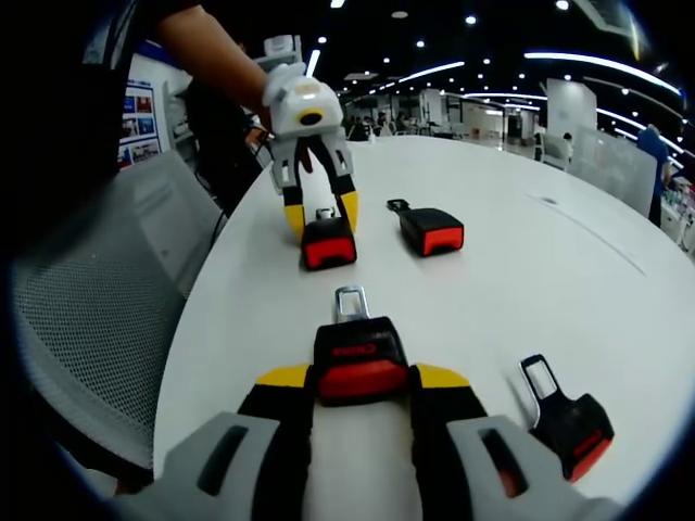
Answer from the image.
Tell me by how much the spot at pixel <418, 88> is farther from the camera than the spot at pixel <320, 246>. Measure in cm. Roughly is fine. Answer in JSON. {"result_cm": 438}
Please compare the spot at pixel <265, 334> and the spot at pixel <202, 246> and say which is nearer to the camera. Answer in JSON. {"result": "spot at pixel <265, 334>"}
What is the distance between the camera and the spot at pixel <305, 308> (cm)? Roughly is fine. Answer in JSON. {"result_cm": 17}
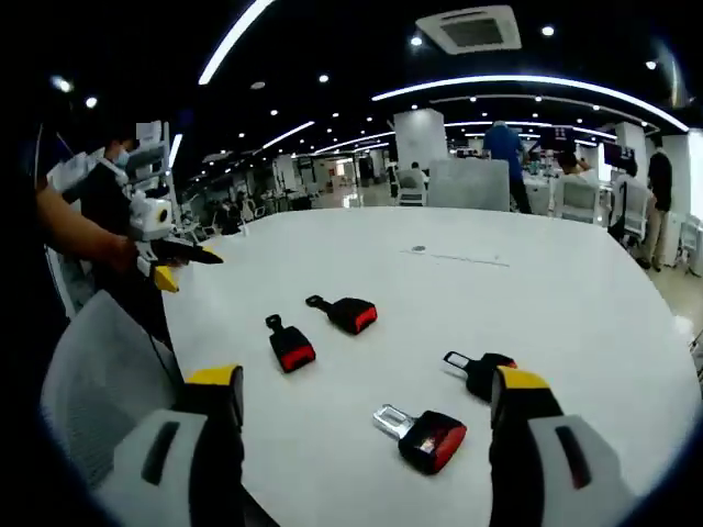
Tell me by how much the spot at pixel <211, 328> is farther from the camera than the spot at pixel <465, 373>. Measure in cm. Roughly is fine. Answer in JSON. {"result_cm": 8}
Please compare the spot at pixel <371, 172> and the spot at pixel <527, 318> and say which is nearer to the camera. Answer in JSON. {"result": "spot at pixel <527, 318>"}
What is the distance between the camera and the spot at pixel <470, 178> (cm)? Roughly is fine. Answer in JSON. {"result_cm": 111}
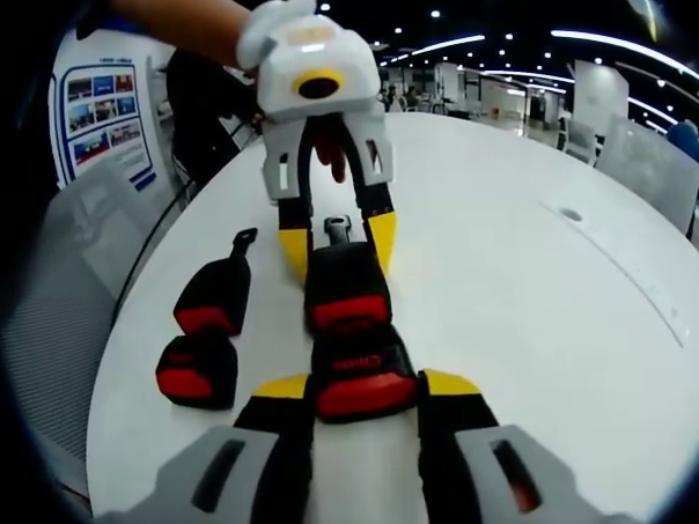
Tell me by how much the spot at pixel <402, 208> is farther from the camera than the spot at pixel <400, 474>. Measure in cm. Roughly is fine. Answer in JSON. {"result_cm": 19}
Please compare the spot at pixel <360, 134> and the spot at pixel <392, 185> and say which is nearer to the camera. Answer in JSON. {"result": "spot at pixel <360, 134>"}
What is the distance between the camera and the spot at pixel <289, 274> (cm)? Roughly is fine. Answer in JSON. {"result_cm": 20}
